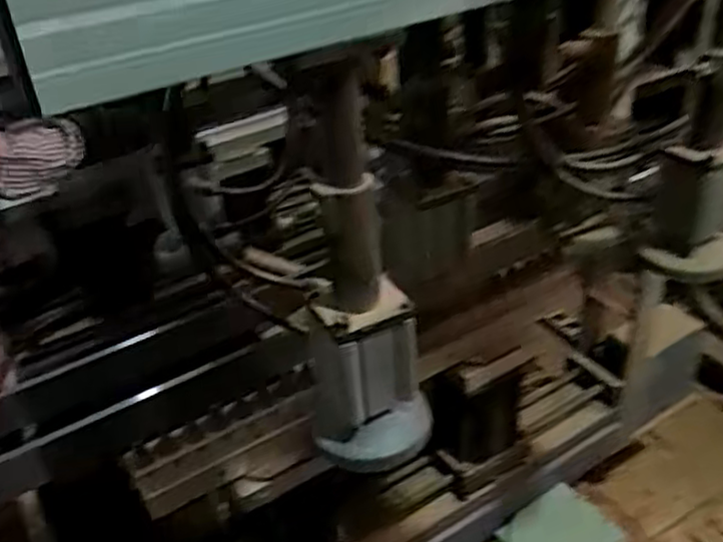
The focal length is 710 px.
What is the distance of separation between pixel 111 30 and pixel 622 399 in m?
1.188

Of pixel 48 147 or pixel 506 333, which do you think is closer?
pixel 506 333

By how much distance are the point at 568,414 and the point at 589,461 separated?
0.127 meters

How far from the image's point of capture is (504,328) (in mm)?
1022

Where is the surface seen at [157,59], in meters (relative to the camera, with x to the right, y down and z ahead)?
(-0.101, -0.105, 0.354)

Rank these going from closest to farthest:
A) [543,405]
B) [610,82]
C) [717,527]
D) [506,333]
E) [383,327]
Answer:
[383,327] → [610,82] → [506,333] → [543,405] → [717,527]

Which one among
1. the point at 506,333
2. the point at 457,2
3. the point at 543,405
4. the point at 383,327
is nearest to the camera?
the point at 457,2

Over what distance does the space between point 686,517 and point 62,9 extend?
5.042 feet

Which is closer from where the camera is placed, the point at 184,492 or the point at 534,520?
the point at 184,492

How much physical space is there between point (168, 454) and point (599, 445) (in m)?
0.861

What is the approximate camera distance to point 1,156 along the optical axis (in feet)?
3.585

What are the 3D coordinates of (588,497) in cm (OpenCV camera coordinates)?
(40.8, 40.7, 127.6)

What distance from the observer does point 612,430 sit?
4.421 feet

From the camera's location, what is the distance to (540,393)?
4.326ft

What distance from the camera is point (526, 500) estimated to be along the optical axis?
126.1 centimetres

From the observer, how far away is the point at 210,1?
13.90 inches

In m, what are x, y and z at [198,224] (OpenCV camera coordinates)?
(-0.188, -0.053, 0.822)

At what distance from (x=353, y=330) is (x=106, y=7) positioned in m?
0.262

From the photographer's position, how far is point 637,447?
166.4 centimetres

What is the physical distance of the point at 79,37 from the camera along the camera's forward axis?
1.101ft

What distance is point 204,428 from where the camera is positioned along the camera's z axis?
2.841ft

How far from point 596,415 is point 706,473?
23.74 inches

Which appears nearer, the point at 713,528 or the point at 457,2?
the point at 457,2
